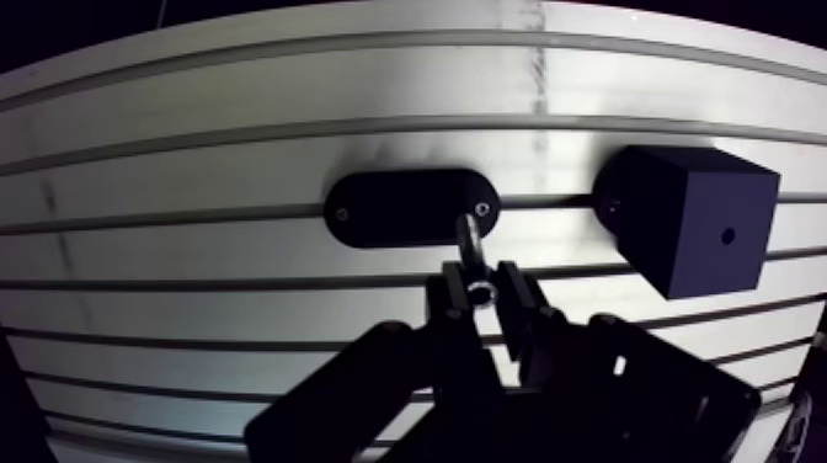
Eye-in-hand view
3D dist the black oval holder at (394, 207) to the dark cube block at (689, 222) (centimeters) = 16.6
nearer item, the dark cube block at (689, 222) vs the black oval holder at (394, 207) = dark cube block
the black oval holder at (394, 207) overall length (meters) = 0.106
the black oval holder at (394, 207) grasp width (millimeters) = 45
